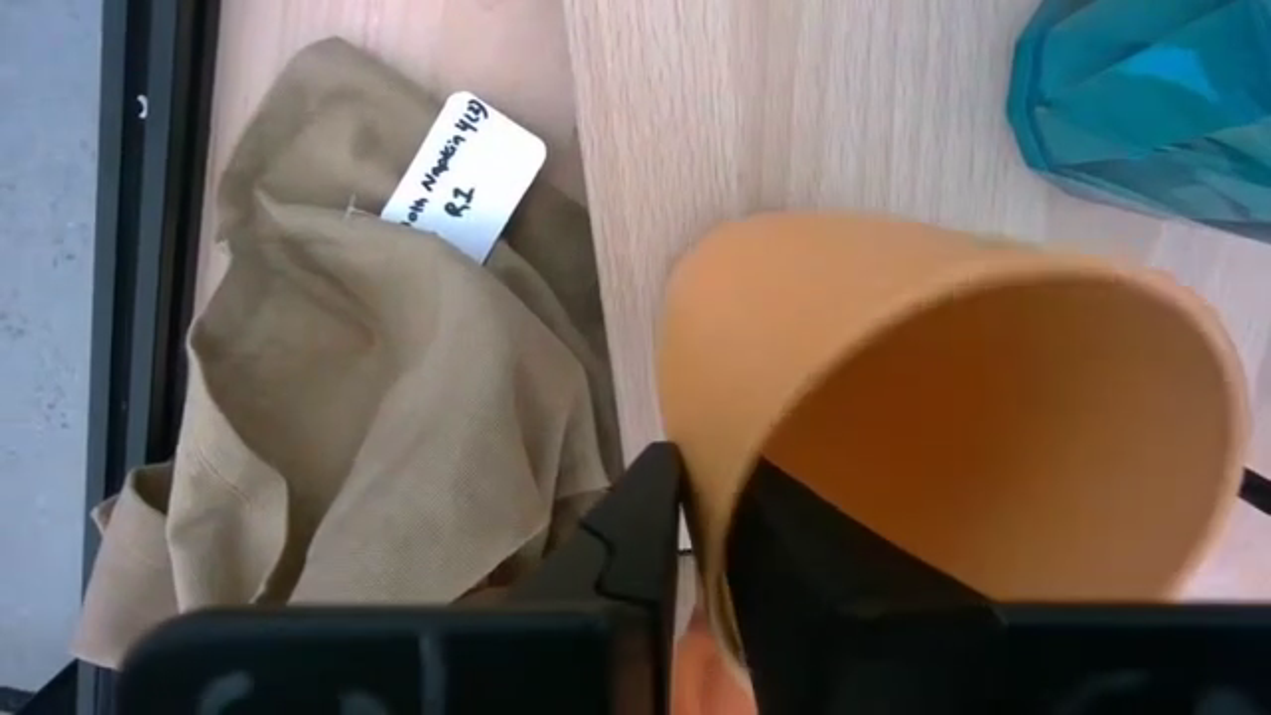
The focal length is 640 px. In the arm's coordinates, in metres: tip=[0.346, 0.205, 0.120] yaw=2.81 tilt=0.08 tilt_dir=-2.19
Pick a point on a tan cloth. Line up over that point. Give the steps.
Tan cloth: pixel (394, 459)
Going straight down, the gripper lands at: (669, 354)
Offset right in the image ≈ -0.066 m
Offset up in the image ≈ -0.014 m
Image right, in the arm's axes = (cos(yaw), sin(yaw)) = (cos(2.81), sin(2.81)) = (-0.946, 0.326)
Image up, in the arm's axes = (-sin(yaw), cos(yaw)) = (-0.326, -0.946)
Move = offset right × image right + offset up × image up = -0.066 × (-0.946, 0.326) + (-0.014) × (-0.326, -0.946) = (0.067, -0.008) m
Goal = tip + move = (0.346, 0.205) + (0.067, -0.008) = (0.413, 0.197) m
Distance to move = √(0.067² + (-0.008)²) = 0.067 m
Lined up already (within 0.02 m)? 0.067 ≥ 0.02, so no
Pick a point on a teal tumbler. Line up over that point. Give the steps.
Teal tumbler: pixel (1140, 76)
Going straight down, the gripper lands at: (669, 354)
Offset right in the image ≈ 0.086 m
Offset up in the image ≈ 0.068 m
Image right, in the arm's axes = (cos(yaw), sin(yaw)) = (cos(2.81), sin(2.81)) = (-0.946, 0.326)
Image up, in the arm's axes = (-sin(yaw), cos(yaw)) = (-0.326, -0.946)
Move = offset right × image right + offset up × image up = 0.086 × (-0.946, 0.326) + 0.068 × (-0.326, -0.946) = (-0.104, -0.036) m
Goal = tip + move = (0.346, 0.205) + (-0.104, -0.036) = (0.242, 0.169) m
Distance to move = √((-0.104)² + (-0.036)²) = 0.110 m
Lined up already (within 0.02 m)? 0.110 ≥ 0.02, so no
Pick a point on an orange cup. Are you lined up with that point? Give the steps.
Orange cup: pixel (1053, 447)
Going straight down, the gripper lands at: (669, 354)
Offset right in the image ≈ 0.065 m
Offset up in the image ≈ 0.002 m
Image right, in the arm's axes = (cos(yaw), sin(yaw)) = (cos(2.81), sin(2.81)) = (-0.946, 0.326)
Image up, in the arm's axes = (-sin(yaw), cos(yaw)) = (-0.326, -0.946)
Move = offset right × image right + offset up × image up = 0.065 × (-0.946, 0.326) + 0.002 × (-0.326, -0.946) = (-0.062, 0.019) m
Goal = tip + move = (0.346, 0.205) + (-0.062, 0.019) = (0.284, 0.224) m
Distance to move = √((-0.062)² + 0.019²) = 0.065 m
Lined up (within 0.02 m)? 0.065 ≥ 0.02, so no
